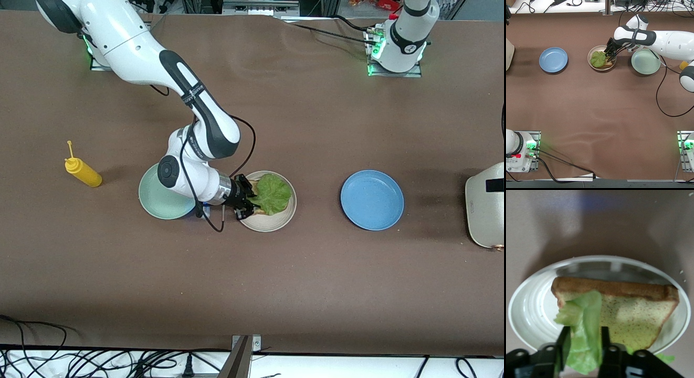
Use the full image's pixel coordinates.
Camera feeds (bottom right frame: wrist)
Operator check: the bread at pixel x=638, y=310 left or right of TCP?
Right.
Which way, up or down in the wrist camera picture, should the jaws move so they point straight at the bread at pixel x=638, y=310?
Up.
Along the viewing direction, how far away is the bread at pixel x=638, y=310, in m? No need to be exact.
About 0.16 meters.
